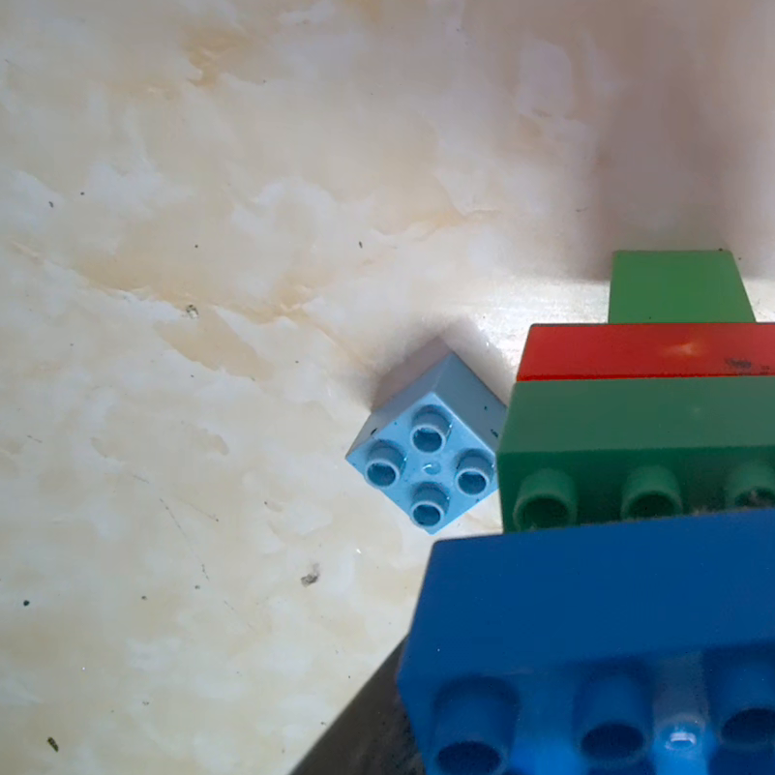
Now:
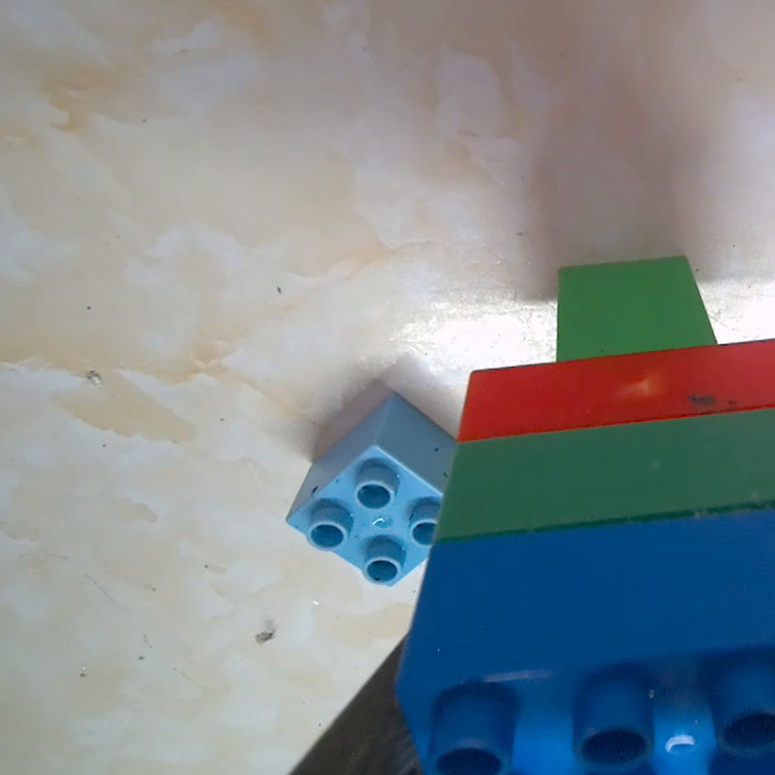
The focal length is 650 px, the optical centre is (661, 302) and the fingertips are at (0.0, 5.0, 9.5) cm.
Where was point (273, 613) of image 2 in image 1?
[320, 557]
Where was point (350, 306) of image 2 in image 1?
[421, 265]
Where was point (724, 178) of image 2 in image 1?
[770, 172]
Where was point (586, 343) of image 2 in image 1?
[635, 312]
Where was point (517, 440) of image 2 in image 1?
[567, 384]
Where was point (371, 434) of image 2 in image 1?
[428, 386]
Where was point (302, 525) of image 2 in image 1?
[359, 463]
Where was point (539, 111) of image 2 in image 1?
[606, 98]
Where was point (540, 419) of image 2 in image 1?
[589, 368]
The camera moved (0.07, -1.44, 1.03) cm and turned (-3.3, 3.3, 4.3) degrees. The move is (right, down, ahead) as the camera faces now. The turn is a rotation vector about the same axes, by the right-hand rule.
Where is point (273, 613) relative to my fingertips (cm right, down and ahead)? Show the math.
In image 1: (320, 557)
Lens distortion: small
With the camera's turn undone = (320, 557) rotated by (3.3, -3.3, -4.3) degrees = (298, 548)
Parallax in y = 548 - 613 = -65 px
Pixels from centre = 548 - 302 = 246 px
Depth = (focal length * move down - pixels from centre * move ahead) / parallax = (650 * (-1.44) - 246 * 1.03) / (-65) = (-936 - 253.38) / (-65) = -1189.38 / (-65) = 18.3 cm
Right of the camera: about -10.9 cm
Down from the camera: about 8.2 cm
Offset = (right, down, depth) - fingertips = (-10.9, 8.2, 18.3) - (0.0, 5.0, 9.5) = (-10.9, 3.2, 8.8) cm
Would closing now pinch that exact spot? no
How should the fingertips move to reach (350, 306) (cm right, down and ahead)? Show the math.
In image 1: (421, 265)
Lens distortion: small
With the camera's turn undone = (421, 265) rotated by (3.3, -3.3, -4.3) degrees = (373, 246)
Parallax in y = 246 - 306 = -60 px
Pixels from centre = 246 - 302 = -56 px
Depth = (focal length * move down - pixels from centre * move ahead) / parallax = (650 * (-1.44) - (-56) * 1.03) / (-60) = (-936 - (-57.68)) / (-60) = -878.32 / (-60) = 14.6 cm
Right of the camera = (x - centre x) * depth / focal length = (350 - 661) * 14.6 / 650 = -7.0 cm
Down from the camera = (y - centre y) * depth / focal length = (306 - 302) * 14.6 / 650 = 0.1 cm
Offset = (right, down, depth) - fingertips = (-7.0, 0.1, 14.6) - (0.0, 5.0, 9.5) = (-7.0, -4.9, 5.1) cm
Would closing now pinch that exact spot? no
